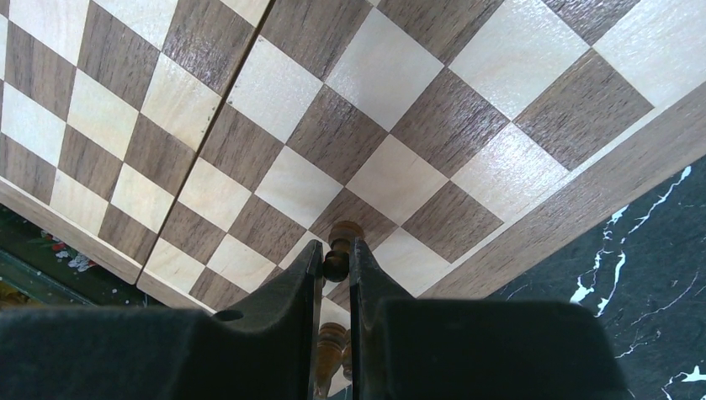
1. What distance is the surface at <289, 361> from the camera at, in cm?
7 centimeters, roughly.
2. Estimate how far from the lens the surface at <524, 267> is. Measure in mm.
Maybe 156 millimeters.
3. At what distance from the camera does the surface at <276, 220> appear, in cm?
Estimated at 17 centimeters.
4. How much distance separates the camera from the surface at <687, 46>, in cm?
I'd estimate 10 centimeters.
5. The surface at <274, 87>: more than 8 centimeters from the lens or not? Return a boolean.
True
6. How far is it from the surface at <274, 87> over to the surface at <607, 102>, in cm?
I get 11 centimeters.
